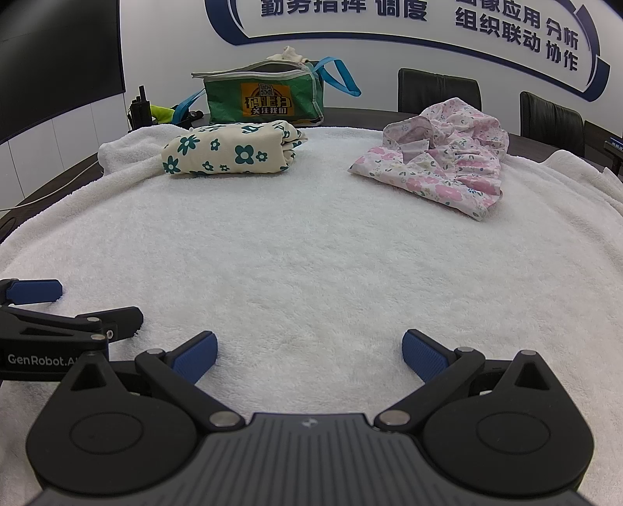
<question>Depth reading at pixel (387, 276)? Round it.</question>
<answer>About 20 centimeters.</answer>
<question>In this picture, how far from the camera is pixel (182, 29)? Round it.</question>
<answer>About 183 centimeters.</answer>
<question>From the camera, how far is pixel (474, 373)? Round it.</question>
<answer>About 7 centimeters.</answer>
<question>Tell me the distance between the camera and pixel (354, 222). Round it.</question>
<answer>About 26 centimeters.</answer>
<question>Could you work out the distance between pixel (333, 402) and pixel (182, 29)? Round it.</question>
<answer>About 306 centimeters.</answer>
<question>distance from pixel (372, 96) to pixel (474, 373)? Round it.</question>
<answer>About 257 centimeters.</answer>
<question>Report the depth value at pixel (372, 96). Round it.</question>
<answer>About 213 centimeters.</answer>
